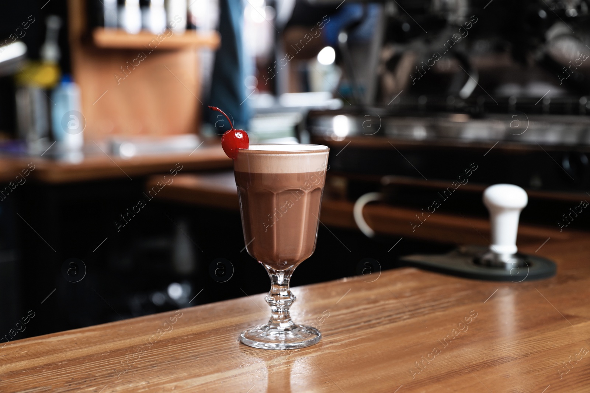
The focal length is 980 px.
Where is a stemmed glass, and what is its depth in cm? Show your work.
Pixel: (281, 229)
Edges: (280, 347), (281, 144)
Apparent size = √((281 − 280)² + (347 − 144)²) = 203 px
Real size ≈ 16.3 cm
Distance = focal length × real size ÷ apparent size = 980 × 16.3 ÷ 203 = 78.7 cm
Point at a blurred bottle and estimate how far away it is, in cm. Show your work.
Pixel: (38, 91)
Edges: (29, 152), (52, 15)
Apparent size = √((52 − 29)² + (152 − 15)²) = 139 px
Real size ≈ 27.5 cm
Distance = focal length × real size ÷ apparent size = 980 × 27.5 ÷ 139 = 193.9 cm
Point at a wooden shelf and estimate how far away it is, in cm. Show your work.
Pixel: (149, 37)
Edges: (92, 37), (219, 41)
Apparent size = √((219 − 92)² + (41 − 37)²) = 127 px
Real size ≈ 27.1 cm
Distance = focal length × real size ÷ apparent size = 980 × 27.1 ÷ 127 = 209.1 cm
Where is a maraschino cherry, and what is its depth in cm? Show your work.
Pixel: (232, 138)
Edges: (217, 106), (237, 155)
Apparent size = √((237 − 217)² + (155 − 106)²) = 53 px
Real size ≈ 4.2 cm
Distance = focal length × real size ÷ apparent size = 980 × 4.2 ÷ 53 = 77.7 cm
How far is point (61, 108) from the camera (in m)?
1.96
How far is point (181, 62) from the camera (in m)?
2.33
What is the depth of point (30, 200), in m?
1.63
